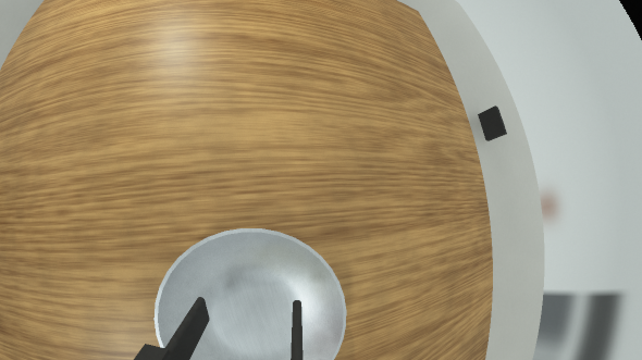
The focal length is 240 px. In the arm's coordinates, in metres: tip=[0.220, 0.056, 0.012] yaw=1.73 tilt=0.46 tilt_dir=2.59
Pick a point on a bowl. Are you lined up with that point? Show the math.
Bowl: at (251, 312)
Going straight down, the gripper lands at: (243, 297)
Offset right in the picture ≈ 0.007 m
Offset up in the picture ≈ -0.015 m
Picture right, in the arm's axes = (cos(yaw), sin(yaw)) = (cos(1.73), sin(1.73)) = (-0.159, 0.987)
Picture up, in the arm's axes = (-sin(yaw), cos(yaw)) = (-0.987, -0.159)
Move = offset right × picture right + offset up × picture up = 0.007 × (-0.159, 0.987) + (-0.015) × (-0.987, -0.159) = (0.014, 0.009) m
Goal = tip + move = (0.220, 0.056) + (0.014, 0.009) = (0.234, 0.065) m
Distance to move = √(0.014² + 0.009²) = 0.017 m
Lined up (within 0.02 m)? 0.017 < 0.02, so yes
